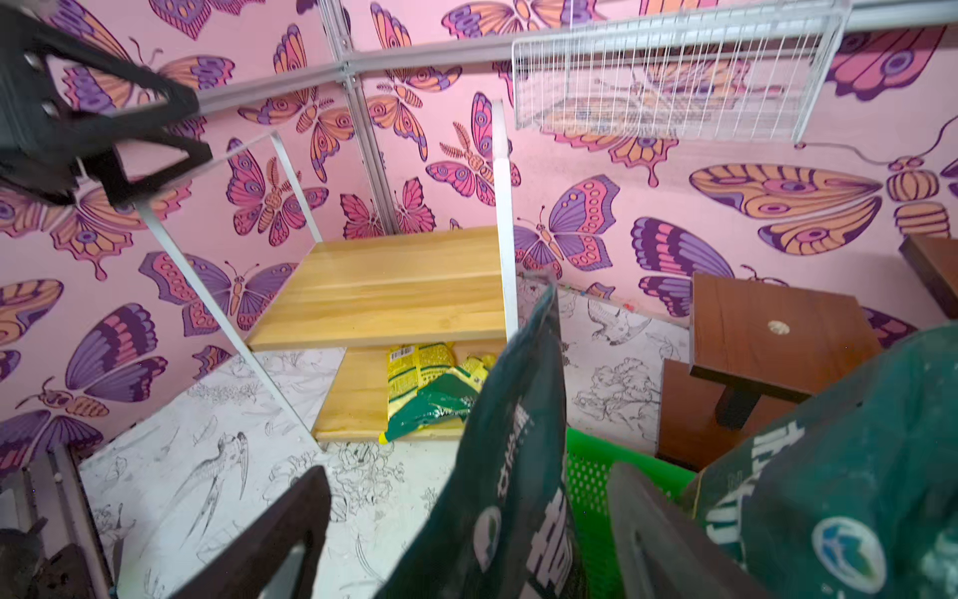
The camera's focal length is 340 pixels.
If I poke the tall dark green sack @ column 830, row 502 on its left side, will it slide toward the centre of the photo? no
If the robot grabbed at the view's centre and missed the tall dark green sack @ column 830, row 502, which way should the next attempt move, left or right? right
